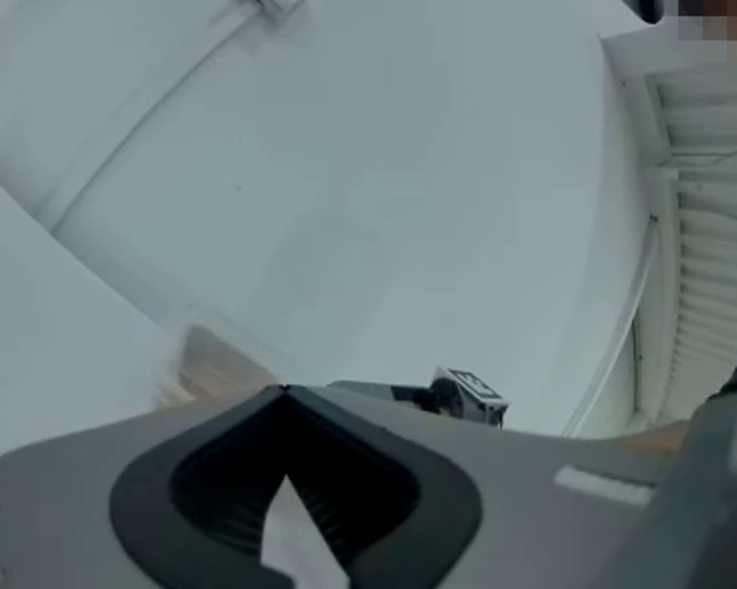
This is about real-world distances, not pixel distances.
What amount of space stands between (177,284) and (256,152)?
0.756ft

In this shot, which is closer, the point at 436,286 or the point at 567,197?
the point at 436,286

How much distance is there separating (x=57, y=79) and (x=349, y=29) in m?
0.475

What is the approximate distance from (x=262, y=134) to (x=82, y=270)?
1.019 feet

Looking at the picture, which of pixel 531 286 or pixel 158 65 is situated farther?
pixel 531 286

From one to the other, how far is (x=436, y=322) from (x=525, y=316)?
0.360m

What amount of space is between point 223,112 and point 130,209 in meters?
0.195

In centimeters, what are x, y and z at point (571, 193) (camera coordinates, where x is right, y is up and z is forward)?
(65.1, 28.7, 88.1)

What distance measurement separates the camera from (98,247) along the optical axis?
12.09 inches

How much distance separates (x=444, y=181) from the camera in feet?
1.938

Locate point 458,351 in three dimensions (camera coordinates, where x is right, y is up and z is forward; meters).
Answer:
(0.213, -0.135, 0.740)

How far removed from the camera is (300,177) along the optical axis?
440mm

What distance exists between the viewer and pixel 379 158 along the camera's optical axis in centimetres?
50.4

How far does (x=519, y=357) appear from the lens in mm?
910

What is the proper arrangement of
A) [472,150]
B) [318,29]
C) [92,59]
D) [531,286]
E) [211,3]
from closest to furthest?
[92,59], [211,3], [318,29], [472,150], [531,286]

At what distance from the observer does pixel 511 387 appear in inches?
36.93

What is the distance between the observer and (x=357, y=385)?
276mm

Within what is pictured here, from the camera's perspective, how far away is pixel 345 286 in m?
0.534

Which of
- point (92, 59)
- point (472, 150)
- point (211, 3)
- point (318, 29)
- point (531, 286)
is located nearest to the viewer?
point (92, 59)

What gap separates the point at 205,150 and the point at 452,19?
60.2 centimetres

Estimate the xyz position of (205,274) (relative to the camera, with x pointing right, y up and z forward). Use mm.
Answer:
(-236, 25, 402)

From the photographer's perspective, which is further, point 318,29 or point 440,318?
point 440,318

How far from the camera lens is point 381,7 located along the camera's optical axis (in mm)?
426
